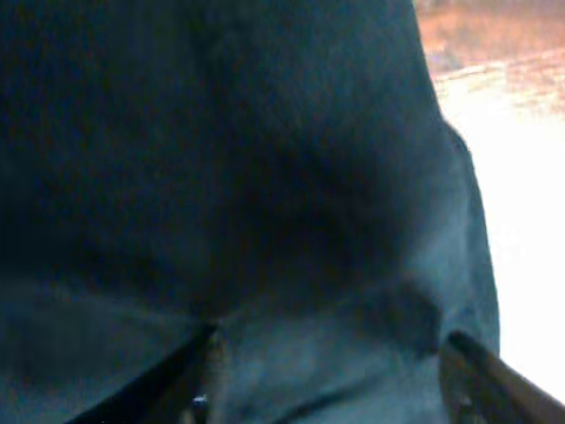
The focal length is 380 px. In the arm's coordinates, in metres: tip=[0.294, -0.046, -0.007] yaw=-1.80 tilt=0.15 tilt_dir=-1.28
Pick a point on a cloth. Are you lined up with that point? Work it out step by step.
Cloth: at (311, 236)
Where the gripper would land: (329, 338)
Error right in the image ≈ -0.005 m
Error up in the image ≈ 0.029 m
Image right, in the arm's axes = (cos(yaw), sin(yaw)) = (cos(-1.80), sin(-1.80)) = (-0.227, -0.974)
Image up, in the arm's axes = (-sin(yaw), cos(yaw)) = (0.974, -0.227)
Move = error right × image right + error up × image up = -0.005 × (-0.227, -0.974) + 0.029 × (0.974, -0.227) = (0.029, -0.002) m
Goal = tip + move = (0.294, -0.046) + (0.029, -0.002) = (0.323, -0.048) m
Distance to move = √(0.029² + (-0.002)²) = 0.029 m
Lined up (within 0.02 m)? 0.029 ≥ 0.02, so no
